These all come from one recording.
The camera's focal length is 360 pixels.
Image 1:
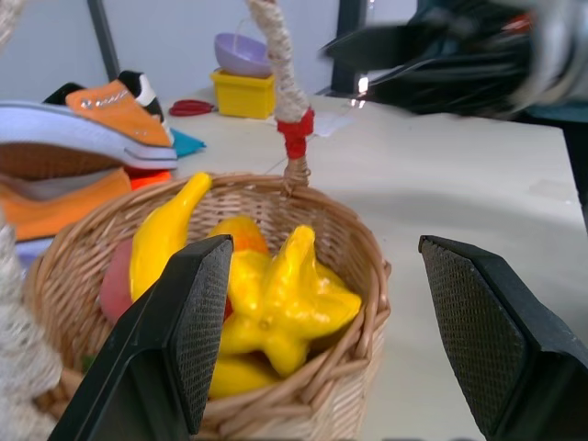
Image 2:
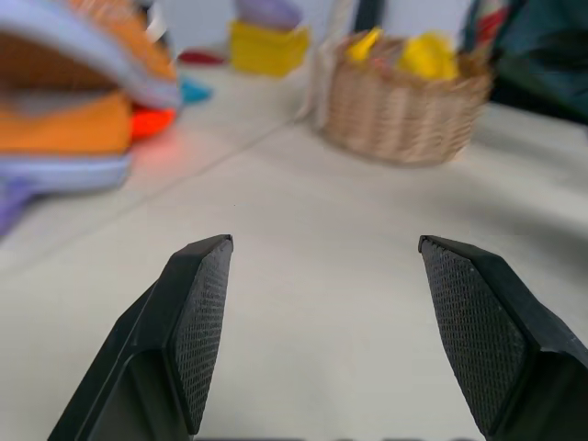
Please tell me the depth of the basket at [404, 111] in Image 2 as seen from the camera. 381 mm
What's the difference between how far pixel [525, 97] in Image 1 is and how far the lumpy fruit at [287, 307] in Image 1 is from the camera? 27 mm
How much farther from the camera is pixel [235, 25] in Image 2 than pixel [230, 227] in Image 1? 376 mm
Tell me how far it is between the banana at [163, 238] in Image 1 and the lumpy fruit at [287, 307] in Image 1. 88 mm
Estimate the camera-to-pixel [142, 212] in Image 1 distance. 264 mm
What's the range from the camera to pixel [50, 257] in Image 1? 199 mm
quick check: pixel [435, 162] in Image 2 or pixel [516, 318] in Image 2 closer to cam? pixel [516, 318] in Image 2
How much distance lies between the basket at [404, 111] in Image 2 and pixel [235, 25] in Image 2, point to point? 402 mm
